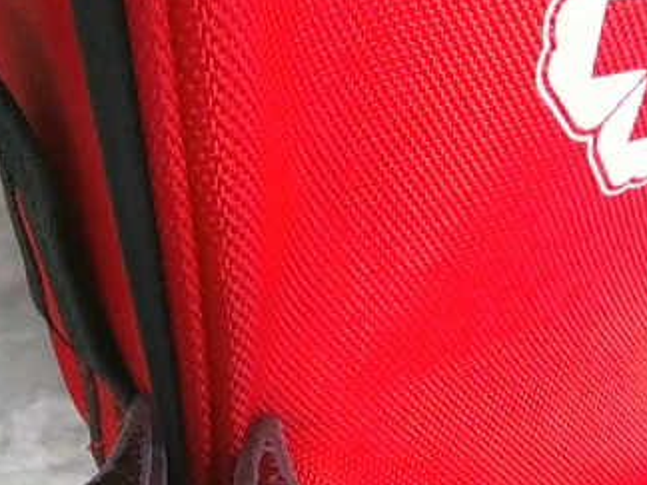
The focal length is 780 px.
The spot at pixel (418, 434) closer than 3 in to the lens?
No
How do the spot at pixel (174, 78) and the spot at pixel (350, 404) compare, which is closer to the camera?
The spot at pixel (174, 78)
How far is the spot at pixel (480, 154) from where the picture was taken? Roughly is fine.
5 in
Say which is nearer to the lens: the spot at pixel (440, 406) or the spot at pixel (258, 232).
The spot at pixel (258, 232)
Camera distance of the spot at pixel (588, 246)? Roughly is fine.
6 in
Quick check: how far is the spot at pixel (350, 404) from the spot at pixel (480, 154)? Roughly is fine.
2 in
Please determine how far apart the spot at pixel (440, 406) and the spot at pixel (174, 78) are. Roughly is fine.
3 in
